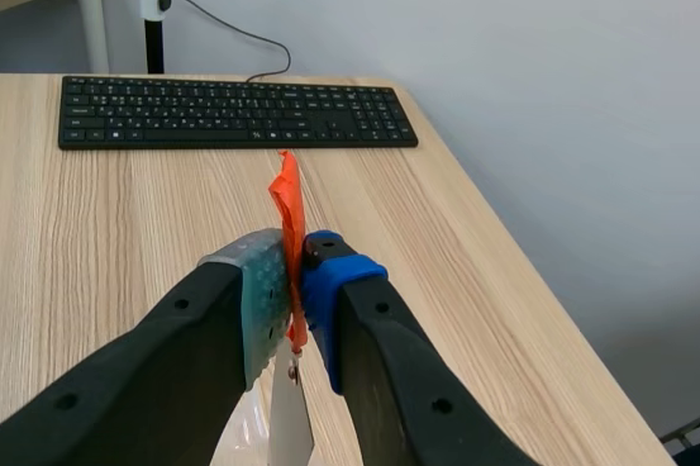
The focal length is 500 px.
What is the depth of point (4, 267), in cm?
40.1
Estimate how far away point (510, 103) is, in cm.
70.4
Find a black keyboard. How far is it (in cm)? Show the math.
Location: (236, 112)
Edges: (60, 113), (405, 113)
Span in pixels = 405 - 60 = 345 px
True span ≈ 41.1 cm
Distance from the camera = focal length * true span / span in pixels = 500 * 41.1 / 345 = 59.6 cm
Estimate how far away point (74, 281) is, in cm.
40.6
